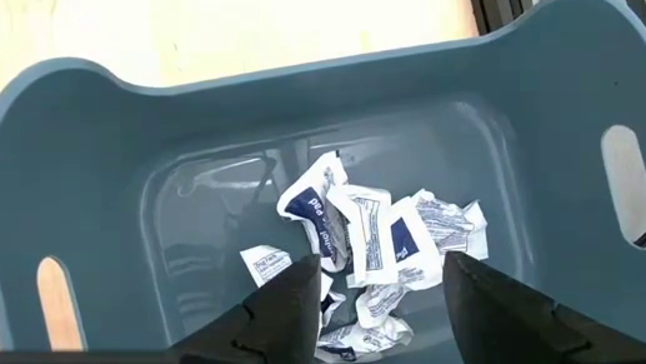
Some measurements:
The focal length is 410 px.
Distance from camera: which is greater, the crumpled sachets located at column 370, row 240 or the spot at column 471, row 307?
The crumpled sachets located at column 370, row 240
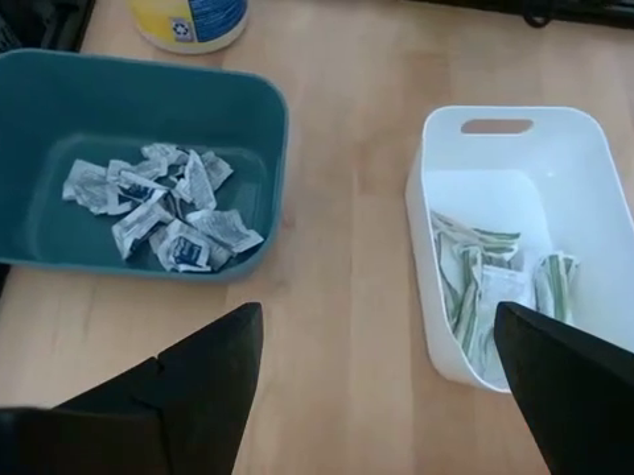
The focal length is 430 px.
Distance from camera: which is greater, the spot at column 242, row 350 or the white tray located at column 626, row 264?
The white tray located at column 626, row 264
